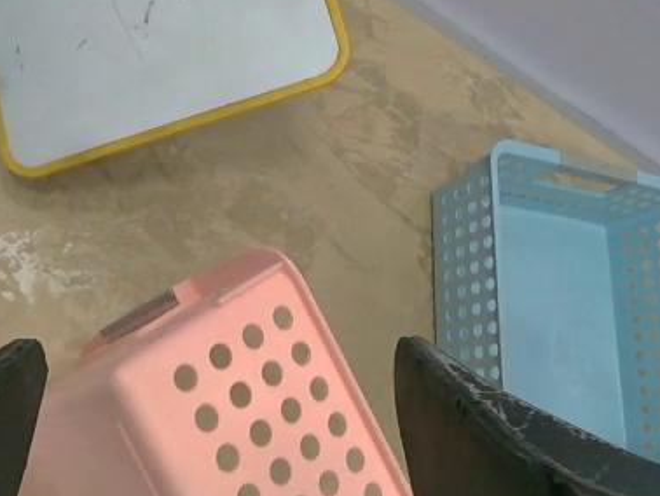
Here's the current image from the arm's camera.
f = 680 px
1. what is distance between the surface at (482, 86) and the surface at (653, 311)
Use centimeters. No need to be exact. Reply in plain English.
Roughly 24 cm in a straight line.
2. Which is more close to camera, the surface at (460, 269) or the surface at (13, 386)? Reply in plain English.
The surface at (13, 386), by the look of it.
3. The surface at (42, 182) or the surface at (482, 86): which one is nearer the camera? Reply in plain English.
I'd say the surface at (42, 182).
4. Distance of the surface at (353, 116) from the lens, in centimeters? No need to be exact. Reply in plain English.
The depth is 54 cm.
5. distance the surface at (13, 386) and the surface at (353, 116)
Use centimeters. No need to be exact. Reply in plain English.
44 cm
